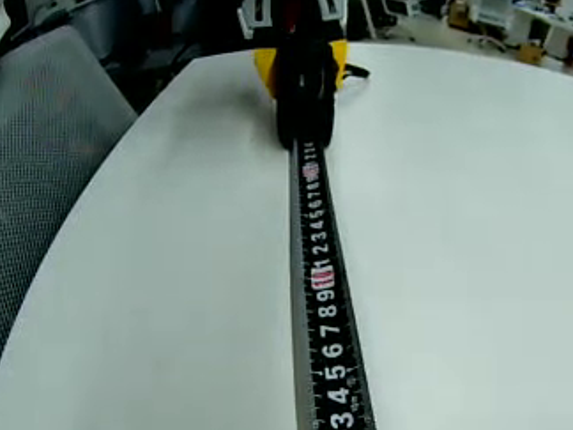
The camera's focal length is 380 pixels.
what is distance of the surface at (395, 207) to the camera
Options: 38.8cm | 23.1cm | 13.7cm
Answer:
23.1cm
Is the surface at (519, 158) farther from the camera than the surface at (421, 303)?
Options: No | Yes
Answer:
Yes
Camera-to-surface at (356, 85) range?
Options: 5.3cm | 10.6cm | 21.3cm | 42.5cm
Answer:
42.5cm
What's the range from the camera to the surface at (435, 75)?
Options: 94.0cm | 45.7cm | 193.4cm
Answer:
45.7cm
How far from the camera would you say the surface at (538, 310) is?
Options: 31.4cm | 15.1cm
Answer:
15.1cm
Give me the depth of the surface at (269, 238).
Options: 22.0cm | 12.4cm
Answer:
22.0cm
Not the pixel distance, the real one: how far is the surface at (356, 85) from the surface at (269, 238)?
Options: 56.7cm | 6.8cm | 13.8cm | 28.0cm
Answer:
28.0cm
